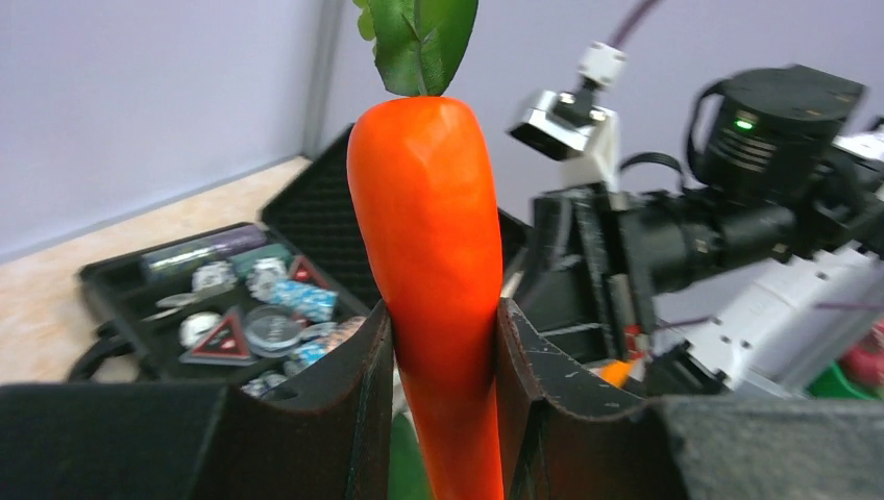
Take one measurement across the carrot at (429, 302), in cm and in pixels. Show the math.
Physical size ~ 3.2 cm
Edges: (387, 310), (500, 289)
Apparent size = sqrt((500 - 387)**2 + (310 - 289)**2) = 115 px
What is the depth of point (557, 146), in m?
0.255
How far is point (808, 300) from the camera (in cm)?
46.0
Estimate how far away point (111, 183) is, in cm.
60.9
